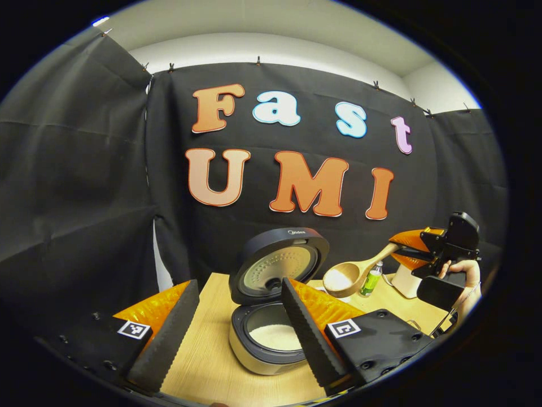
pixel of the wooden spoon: 354,273
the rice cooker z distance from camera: 0.375 meters.
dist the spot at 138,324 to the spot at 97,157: 0.753 meters.
